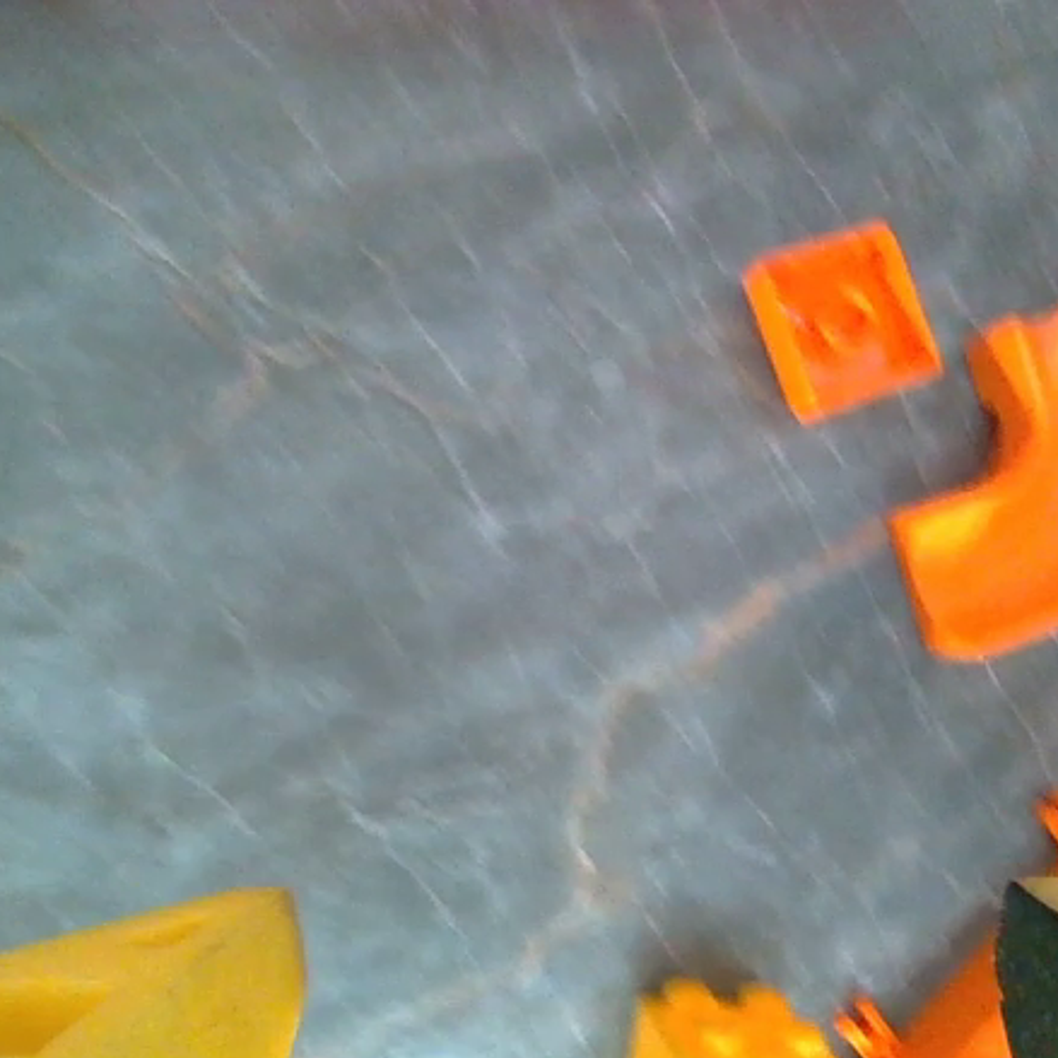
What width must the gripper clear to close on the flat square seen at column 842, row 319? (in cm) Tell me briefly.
Maybe 3.4 cm.
